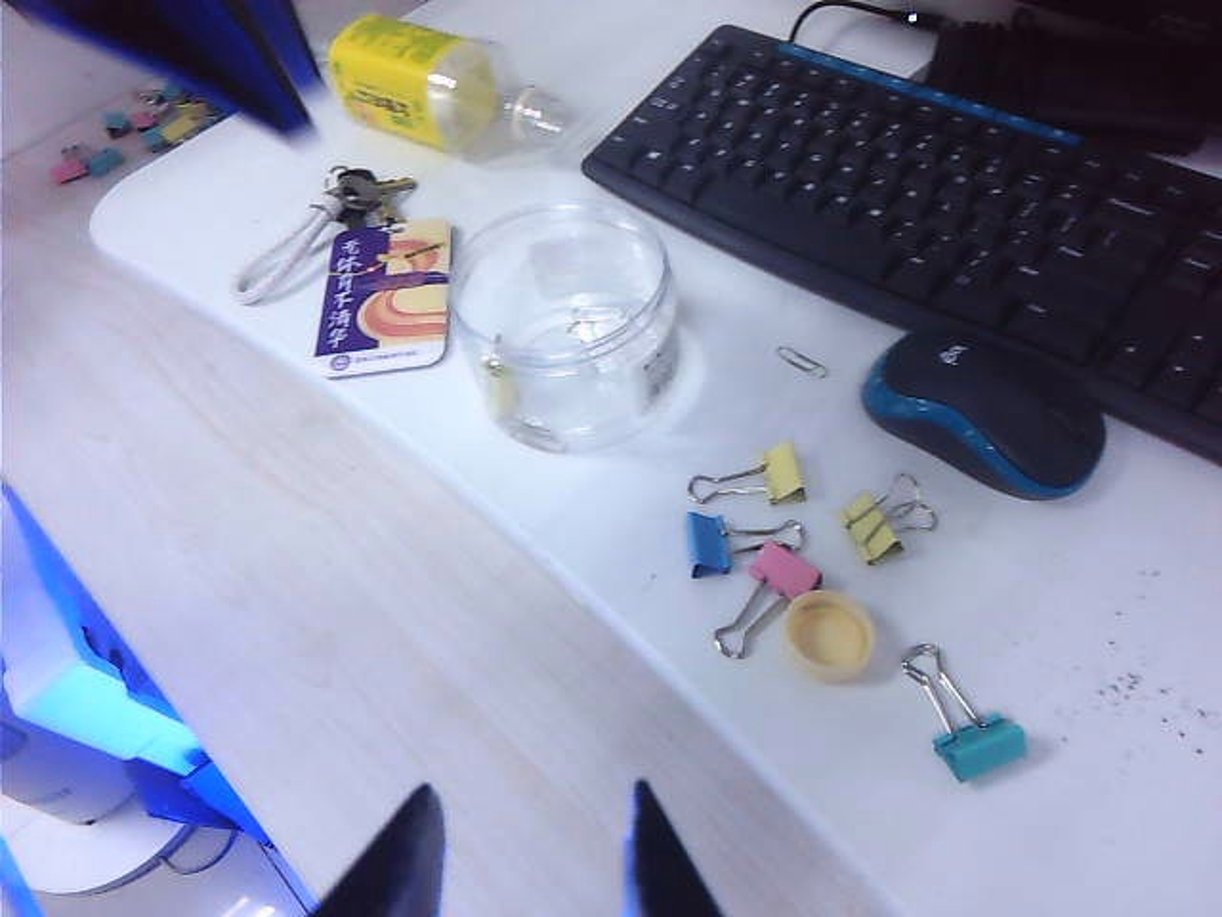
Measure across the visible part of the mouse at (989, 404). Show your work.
Physical size ≈ 5.3 cm
Edges: (956, 466), (1018, 352)
Size in the image = √((1018 − 956)² + (466 − 352)²) = 130 px
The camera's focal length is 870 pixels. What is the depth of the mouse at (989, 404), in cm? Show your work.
Depth = focal length × physical size / size in the image = 870 × 5.3 / 130 = 35.5 cm
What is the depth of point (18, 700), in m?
0.691
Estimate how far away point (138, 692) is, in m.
0.770
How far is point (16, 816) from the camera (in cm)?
111.8
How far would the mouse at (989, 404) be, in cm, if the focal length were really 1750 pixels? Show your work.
Depth = focal length × physical size / size in the image = 1750 × 5.3 / 130 = 71.3 cm
